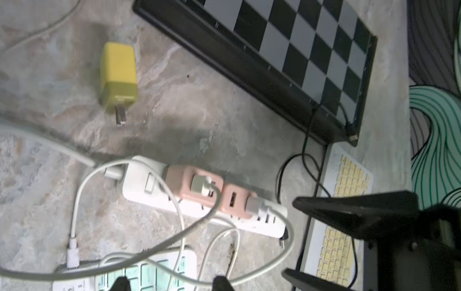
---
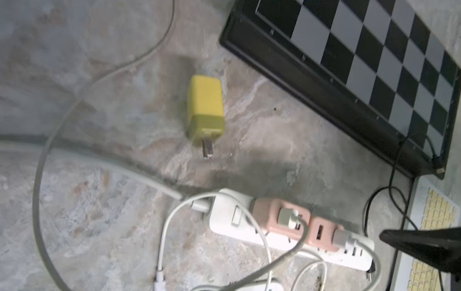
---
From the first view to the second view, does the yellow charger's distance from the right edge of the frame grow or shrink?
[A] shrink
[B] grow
[A] shrink

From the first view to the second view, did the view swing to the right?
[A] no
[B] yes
[A] no

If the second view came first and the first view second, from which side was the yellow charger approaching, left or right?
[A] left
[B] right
[B] right

